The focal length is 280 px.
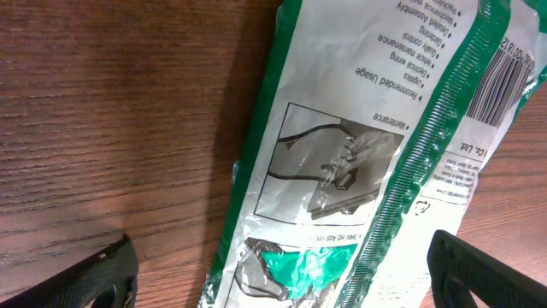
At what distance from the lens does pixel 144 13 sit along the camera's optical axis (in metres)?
0.076

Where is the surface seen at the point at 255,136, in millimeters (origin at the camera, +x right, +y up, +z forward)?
(-6, 6, 88)

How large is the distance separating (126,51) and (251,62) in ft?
0.121

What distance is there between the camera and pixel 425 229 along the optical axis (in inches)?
5.28

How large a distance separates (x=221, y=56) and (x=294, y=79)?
0.97 inches

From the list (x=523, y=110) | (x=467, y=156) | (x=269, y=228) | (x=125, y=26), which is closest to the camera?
(x=125, y=26)

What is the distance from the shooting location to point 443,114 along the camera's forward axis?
10.7 cm

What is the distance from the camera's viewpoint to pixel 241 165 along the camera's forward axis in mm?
92

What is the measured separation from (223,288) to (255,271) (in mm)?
14

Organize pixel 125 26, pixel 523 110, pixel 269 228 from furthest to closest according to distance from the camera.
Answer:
pixel 523 110, pixel 269 228, pixel 125 26

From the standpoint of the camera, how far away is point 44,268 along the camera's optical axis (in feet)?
0.295

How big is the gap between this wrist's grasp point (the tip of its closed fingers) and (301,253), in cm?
1.4

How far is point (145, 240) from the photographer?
0.099m

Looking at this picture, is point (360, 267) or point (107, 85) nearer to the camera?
point (107, 85)

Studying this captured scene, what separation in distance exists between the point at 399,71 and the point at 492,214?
0.146 metres

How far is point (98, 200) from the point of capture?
8.9 cm

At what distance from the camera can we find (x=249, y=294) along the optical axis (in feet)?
0.359

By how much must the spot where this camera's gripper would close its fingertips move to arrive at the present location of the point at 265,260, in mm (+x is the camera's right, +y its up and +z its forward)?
(-3, -5, 7)

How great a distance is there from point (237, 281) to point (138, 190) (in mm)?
49

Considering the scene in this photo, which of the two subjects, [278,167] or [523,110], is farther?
[523,110]

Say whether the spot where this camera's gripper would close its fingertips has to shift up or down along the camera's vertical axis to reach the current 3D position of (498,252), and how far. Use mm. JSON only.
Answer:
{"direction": "down", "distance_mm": 36}

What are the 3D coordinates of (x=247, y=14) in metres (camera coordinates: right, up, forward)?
(-0.009, 0.043, 0.085)

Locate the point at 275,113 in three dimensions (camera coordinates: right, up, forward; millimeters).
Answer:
(0, 13, 85)

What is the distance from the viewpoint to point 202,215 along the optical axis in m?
0.103

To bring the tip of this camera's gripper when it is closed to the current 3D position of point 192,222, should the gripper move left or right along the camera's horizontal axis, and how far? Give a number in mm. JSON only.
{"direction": "left", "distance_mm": 30}

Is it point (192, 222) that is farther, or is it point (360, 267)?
point (360, 267)
